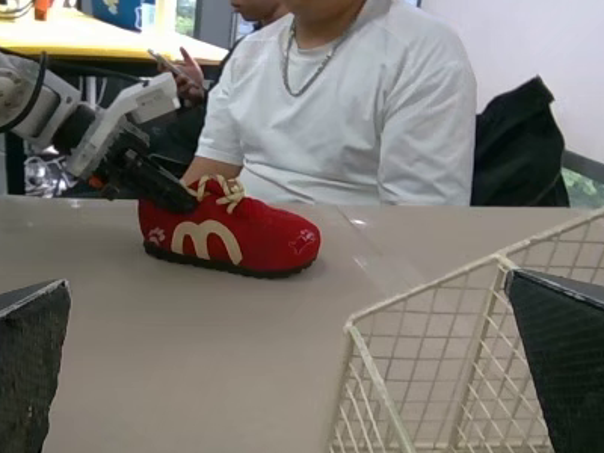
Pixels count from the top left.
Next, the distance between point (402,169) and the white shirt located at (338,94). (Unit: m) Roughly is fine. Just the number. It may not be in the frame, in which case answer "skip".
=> 0.15
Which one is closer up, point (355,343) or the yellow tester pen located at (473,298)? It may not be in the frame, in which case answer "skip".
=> skip
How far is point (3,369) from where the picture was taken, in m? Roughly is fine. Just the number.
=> 0.07
